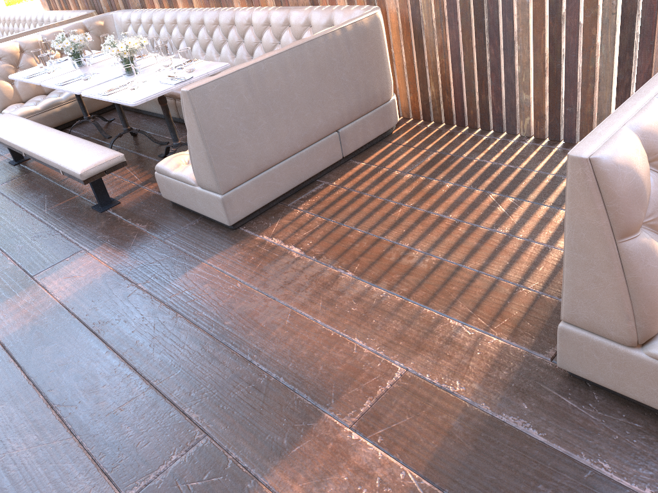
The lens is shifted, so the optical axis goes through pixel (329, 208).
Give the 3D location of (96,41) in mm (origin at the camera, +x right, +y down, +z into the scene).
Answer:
(-2569, -1846, 6288)

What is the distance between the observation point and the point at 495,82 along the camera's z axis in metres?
3.61

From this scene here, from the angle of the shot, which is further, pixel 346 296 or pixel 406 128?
pixel 406 128

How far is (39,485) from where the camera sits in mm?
1964

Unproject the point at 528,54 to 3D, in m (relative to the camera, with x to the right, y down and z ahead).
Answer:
(1.18, -0.91, 3.37)

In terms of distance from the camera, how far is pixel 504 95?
365 centimetres

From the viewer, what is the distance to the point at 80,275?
3157 mm

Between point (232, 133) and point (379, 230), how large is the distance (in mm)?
955

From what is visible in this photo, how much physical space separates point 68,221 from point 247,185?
1414 mm

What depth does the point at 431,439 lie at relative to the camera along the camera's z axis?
1.84 meters

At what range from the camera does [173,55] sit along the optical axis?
155 inches

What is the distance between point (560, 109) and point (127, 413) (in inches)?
111

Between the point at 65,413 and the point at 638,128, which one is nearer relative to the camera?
the point at 638,128

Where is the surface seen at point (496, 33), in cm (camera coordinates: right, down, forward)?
(102, -106, 345)

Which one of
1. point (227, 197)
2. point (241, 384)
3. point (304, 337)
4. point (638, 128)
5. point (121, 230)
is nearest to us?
point (638, 128)

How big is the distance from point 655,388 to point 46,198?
4.03 m

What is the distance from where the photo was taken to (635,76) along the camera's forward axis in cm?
306

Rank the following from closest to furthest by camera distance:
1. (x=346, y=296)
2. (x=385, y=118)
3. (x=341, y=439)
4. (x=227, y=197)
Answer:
(x=341, y=439)
(x=346, y=296)
(x=227, y=197)
(x=385, y=118)

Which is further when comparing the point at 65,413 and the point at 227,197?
the point at 227,197

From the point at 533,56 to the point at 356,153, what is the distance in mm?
1252

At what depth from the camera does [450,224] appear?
2919mm

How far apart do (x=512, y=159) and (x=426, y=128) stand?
2.70 ft

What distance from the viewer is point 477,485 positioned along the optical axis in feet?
5.49
